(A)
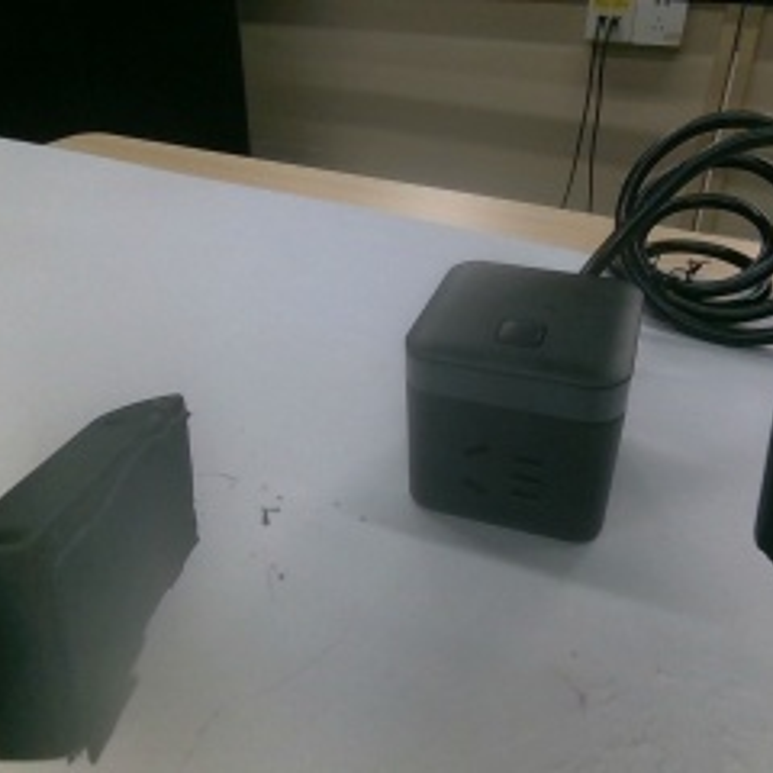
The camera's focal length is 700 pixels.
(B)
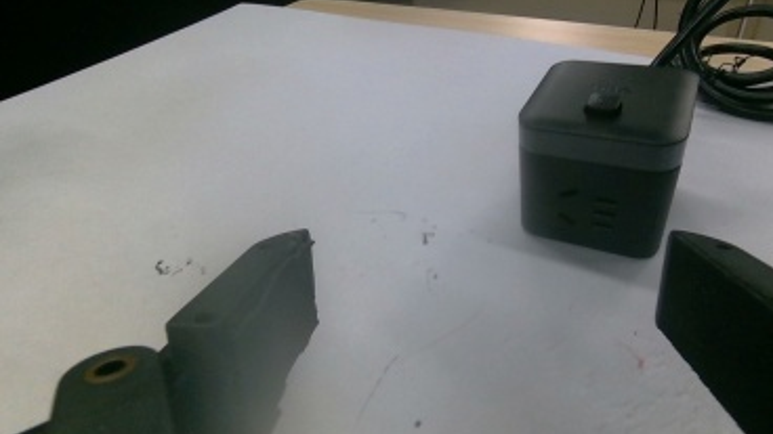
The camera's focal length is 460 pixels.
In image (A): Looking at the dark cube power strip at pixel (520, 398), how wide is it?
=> About 56 millimeters
